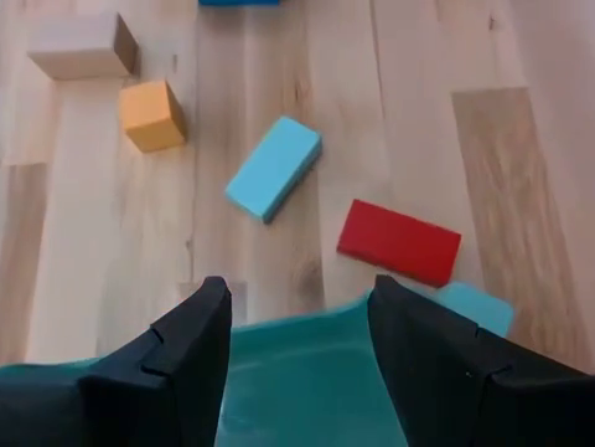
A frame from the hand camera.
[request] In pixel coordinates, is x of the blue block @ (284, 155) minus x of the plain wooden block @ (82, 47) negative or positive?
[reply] positive
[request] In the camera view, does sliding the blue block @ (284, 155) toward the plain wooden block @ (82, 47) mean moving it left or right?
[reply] left
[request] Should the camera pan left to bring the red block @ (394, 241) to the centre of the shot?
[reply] no
